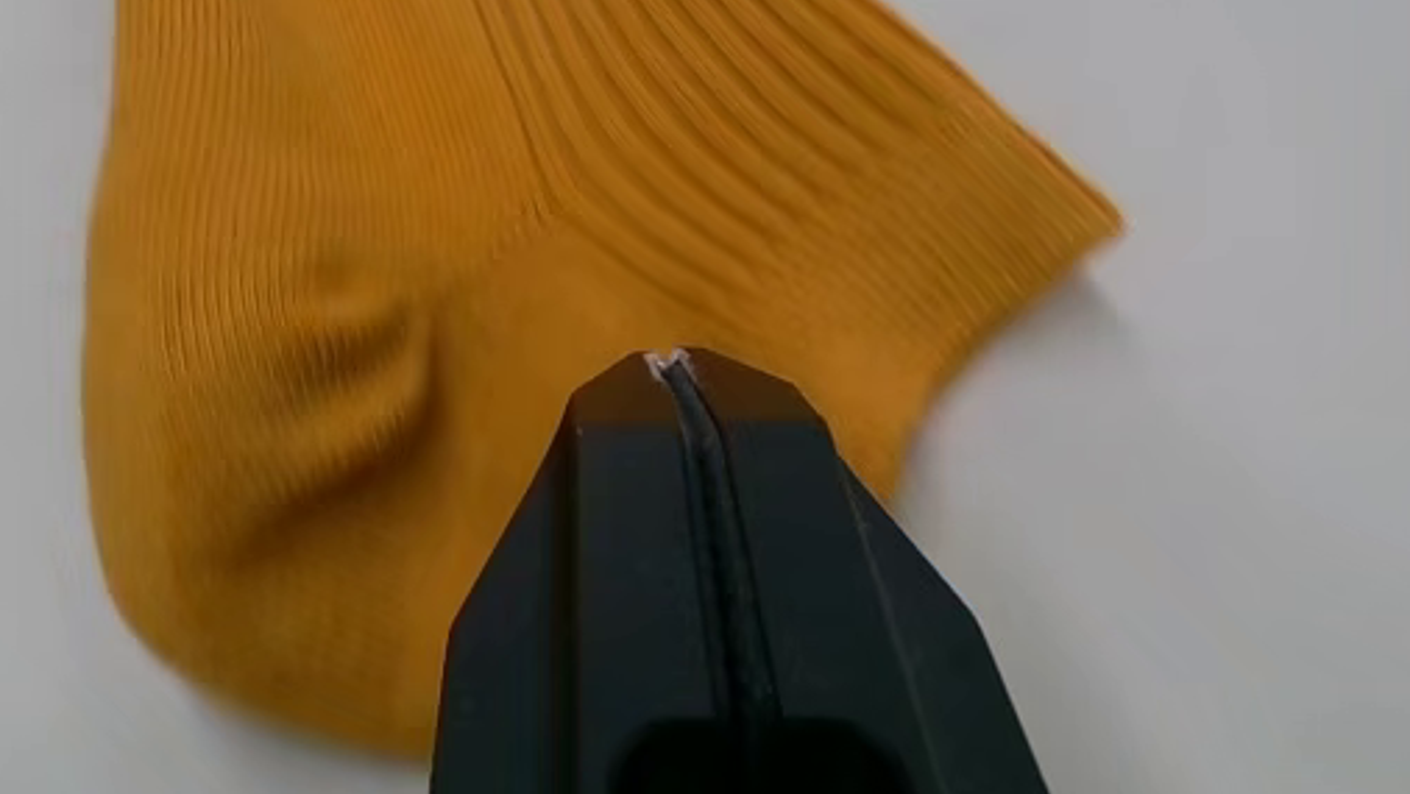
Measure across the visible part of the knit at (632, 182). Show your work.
True span ~ 9.7 cm
Edge pixels: (101, 182), (1082, 182)
Span in the image = 1082 - 101 = 981 px
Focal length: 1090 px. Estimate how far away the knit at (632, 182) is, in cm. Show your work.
Depth = focal length * true span / span in the image = 1090 * 9.7 / 981 = 10.8 cm
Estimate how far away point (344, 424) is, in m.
0.09
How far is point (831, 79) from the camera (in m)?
0.12
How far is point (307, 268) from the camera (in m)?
0.10
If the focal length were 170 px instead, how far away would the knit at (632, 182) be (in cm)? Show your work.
Depth = focal length * true span / span in the image = 170 * 9.7 / 981 = 1.7 cm
